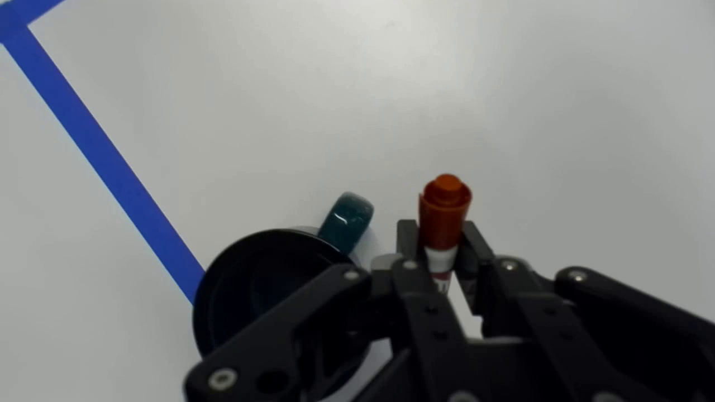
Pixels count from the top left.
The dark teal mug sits 29 cm from the camera.
